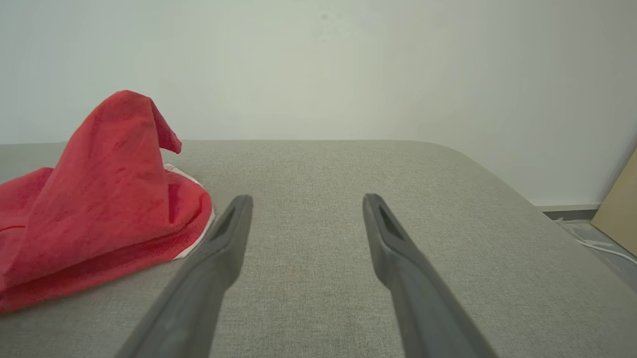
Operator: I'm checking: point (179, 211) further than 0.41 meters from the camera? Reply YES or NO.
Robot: NO
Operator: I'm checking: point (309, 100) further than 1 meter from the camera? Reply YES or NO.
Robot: NO
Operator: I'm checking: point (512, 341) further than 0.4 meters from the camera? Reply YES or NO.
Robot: NO
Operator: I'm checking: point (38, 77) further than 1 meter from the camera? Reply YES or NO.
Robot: NO
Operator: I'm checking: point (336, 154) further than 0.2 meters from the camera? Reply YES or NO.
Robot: YES
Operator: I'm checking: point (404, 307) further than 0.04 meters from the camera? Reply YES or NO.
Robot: YES
